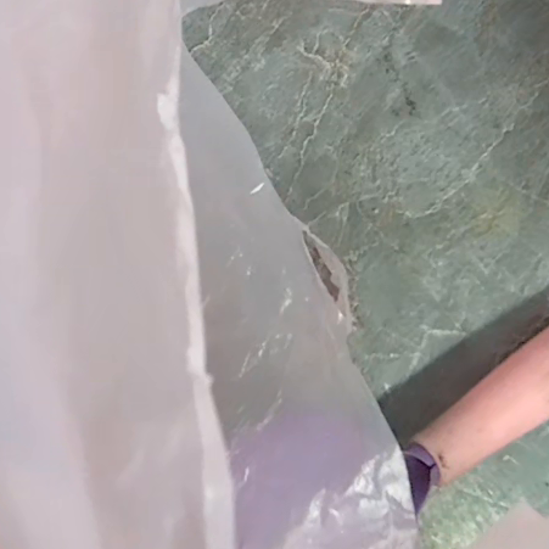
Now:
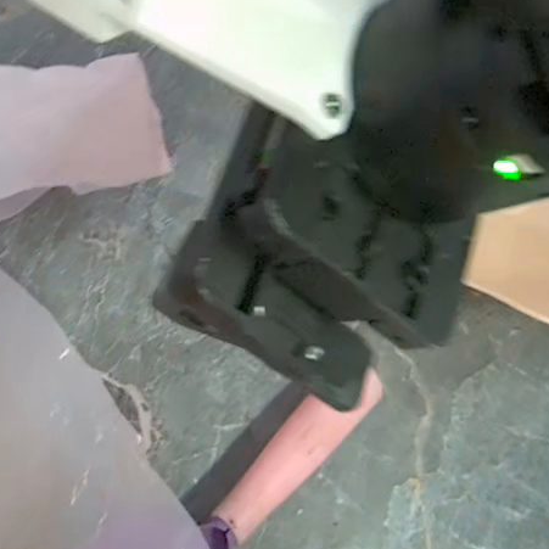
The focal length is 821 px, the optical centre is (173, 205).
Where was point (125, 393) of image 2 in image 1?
[325, 256]
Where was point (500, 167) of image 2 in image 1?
moved
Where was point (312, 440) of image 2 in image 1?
out of view
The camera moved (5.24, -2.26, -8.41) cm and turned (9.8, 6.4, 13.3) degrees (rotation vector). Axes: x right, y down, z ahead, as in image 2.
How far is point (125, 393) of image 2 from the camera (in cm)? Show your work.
Match in image 1: (325, 256)
Lens distortion: small, but non-square pixels can throw off triangulation
Estimated depth ≈ 38.4 cm
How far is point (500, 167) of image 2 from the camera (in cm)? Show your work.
Match in image 1: it moved, so can't triangulate
Estimated depth ≈ 16.9 cm
